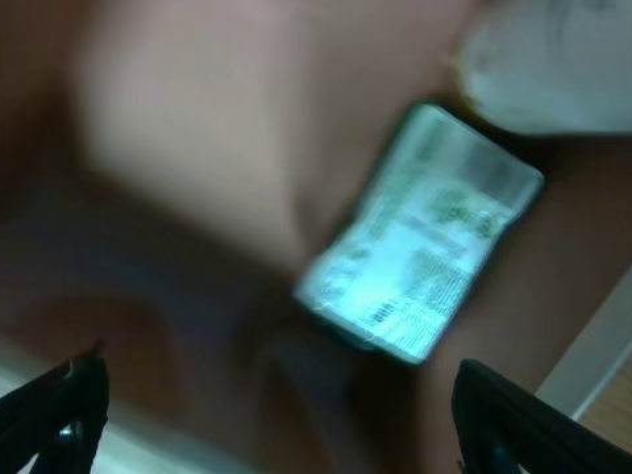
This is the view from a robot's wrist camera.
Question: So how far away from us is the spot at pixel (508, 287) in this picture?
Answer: The camera is 6.1 in from the spot at pixel (508, 287).

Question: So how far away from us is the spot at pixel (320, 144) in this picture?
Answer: The camera is 7.2 in from the spot at pixel (320, 144).

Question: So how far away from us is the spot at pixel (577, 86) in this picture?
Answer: The camera is 3.9 in from the spot at pixel (577, 86).

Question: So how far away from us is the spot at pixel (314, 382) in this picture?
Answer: The camera is 7.9 in from the spot at pixel (314, 382).

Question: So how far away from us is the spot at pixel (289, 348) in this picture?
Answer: The camera is 7.8 in from the spot at pixel (289, 348).

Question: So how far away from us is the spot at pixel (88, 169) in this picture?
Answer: The camera is 7.0 in from the spot at pixel (88, 169).

